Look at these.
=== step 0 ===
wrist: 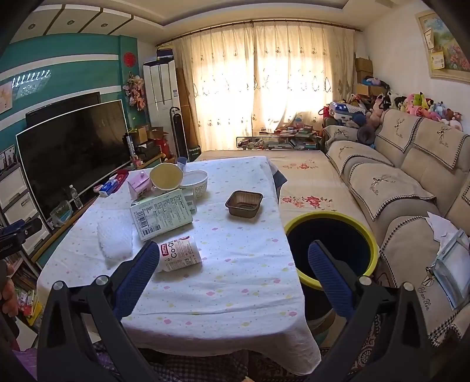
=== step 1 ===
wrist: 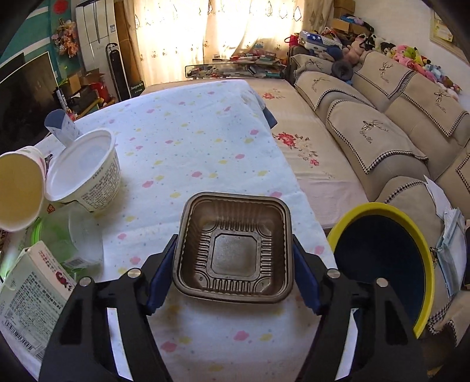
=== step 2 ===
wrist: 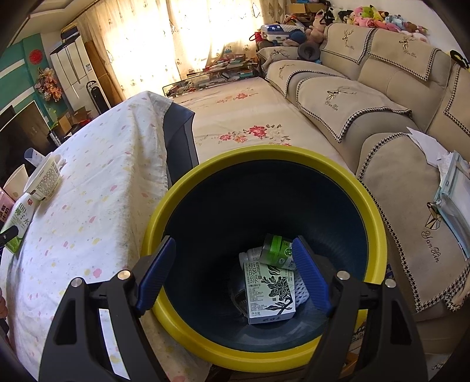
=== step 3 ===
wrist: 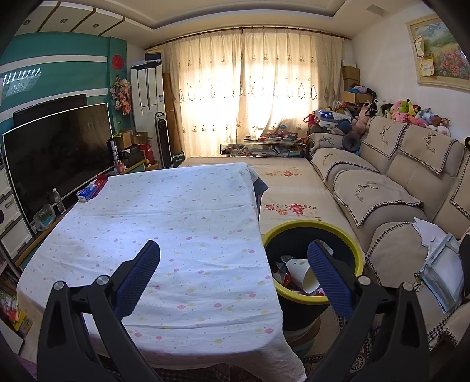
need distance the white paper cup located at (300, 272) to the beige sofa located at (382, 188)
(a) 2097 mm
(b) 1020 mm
b
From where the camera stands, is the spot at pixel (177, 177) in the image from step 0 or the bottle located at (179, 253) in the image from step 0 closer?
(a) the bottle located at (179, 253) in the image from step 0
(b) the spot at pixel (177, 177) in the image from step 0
a
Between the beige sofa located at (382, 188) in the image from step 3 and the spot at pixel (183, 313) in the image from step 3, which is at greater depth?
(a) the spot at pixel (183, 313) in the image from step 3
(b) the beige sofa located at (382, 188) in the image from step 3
b
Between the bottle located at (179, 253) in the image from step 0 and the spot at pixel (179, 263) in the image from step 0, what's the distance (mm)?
16 mm
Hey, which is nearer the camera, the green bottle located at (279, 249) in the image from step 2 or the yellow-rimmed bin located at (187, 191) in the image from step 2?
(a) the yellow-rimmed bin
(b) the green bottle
a
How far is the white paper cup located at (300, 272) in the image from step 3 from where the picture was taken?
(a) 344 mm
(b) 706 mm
a
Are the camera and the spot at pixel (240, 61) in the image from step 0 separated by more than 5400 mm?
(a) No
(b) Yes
a
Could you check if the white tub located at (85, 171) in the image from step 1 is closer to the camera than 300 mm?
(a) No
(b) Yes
b
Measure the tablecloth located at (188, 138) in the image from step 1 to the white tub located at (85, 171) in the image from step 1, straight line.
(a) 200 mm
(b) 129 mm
b
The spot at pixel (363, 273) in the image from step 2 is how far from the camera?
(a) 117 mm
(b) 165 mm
a
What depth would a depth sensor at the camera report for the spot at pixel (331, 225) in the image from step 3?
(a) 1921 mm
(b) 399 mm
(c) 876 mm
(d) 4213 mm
b
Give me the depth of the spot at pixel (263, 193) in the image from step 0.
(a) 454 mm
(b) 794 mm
a
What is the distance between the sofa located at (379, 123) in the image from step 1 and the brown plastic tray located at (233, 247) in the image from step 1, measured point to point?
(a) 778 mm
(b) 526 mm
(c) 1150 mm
c
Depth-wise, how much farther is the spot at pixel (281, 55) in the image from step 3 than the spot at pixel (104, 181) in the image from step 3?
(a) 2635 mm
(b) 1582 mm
b
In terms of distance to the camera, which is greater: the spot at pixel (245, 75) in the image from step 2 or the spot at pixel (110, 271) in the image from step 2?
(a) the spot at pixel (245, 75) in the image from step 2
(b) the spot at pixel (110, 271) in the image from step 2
a
